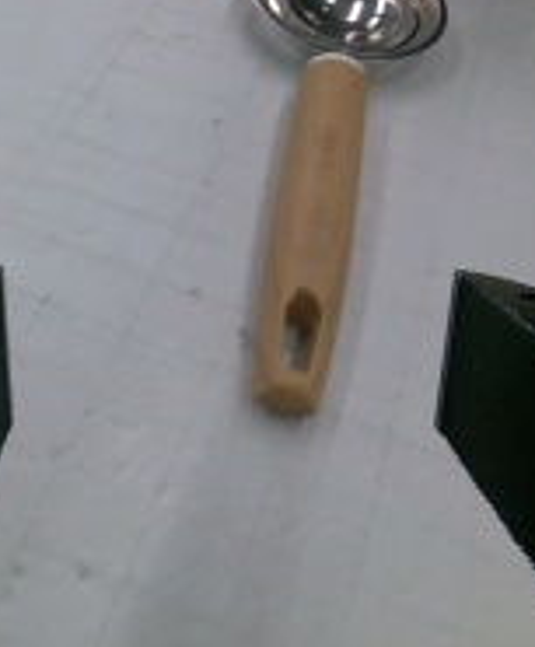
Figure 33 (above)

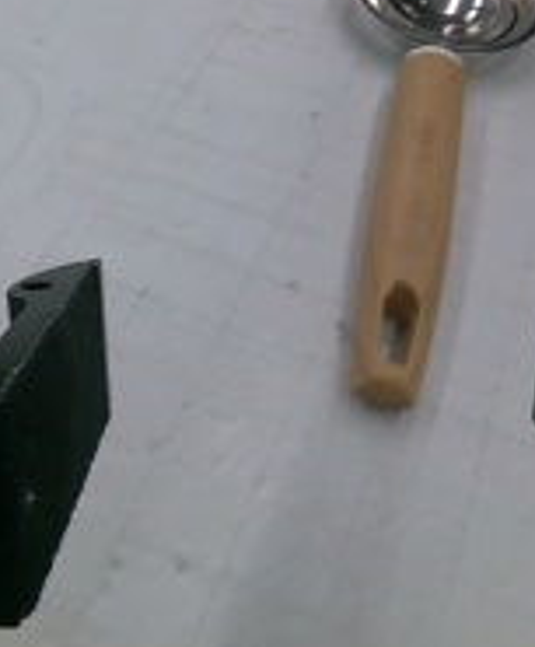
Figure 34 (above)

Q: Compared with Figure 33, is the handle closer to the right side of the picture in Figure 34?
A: yes
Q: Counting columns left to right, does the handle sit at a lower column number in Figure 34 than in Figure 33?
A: no
